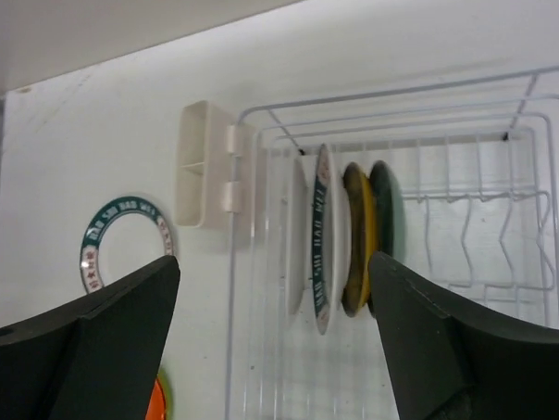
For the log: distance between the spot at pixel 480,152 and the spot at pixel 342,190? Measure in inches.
My estimate is 7.5in.
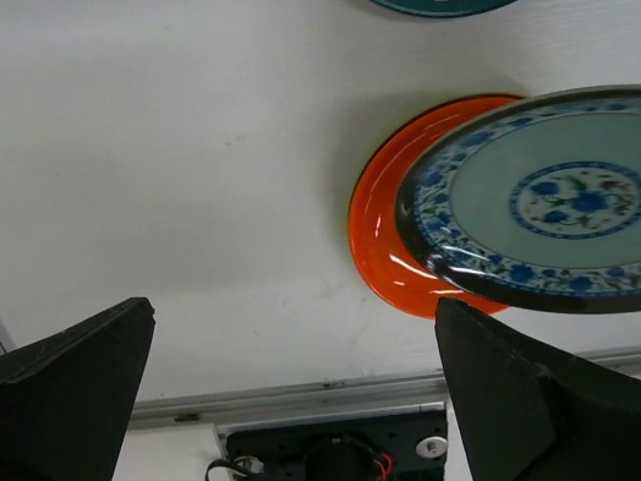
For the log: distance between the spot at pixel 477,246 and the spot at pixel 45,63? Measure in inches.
My estimate is 10.0in.
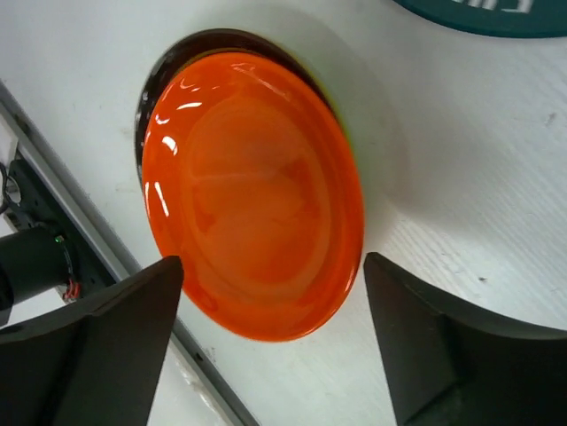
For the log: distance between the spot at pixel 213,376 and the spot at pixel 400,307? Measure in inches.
My estimate is 9.5in.
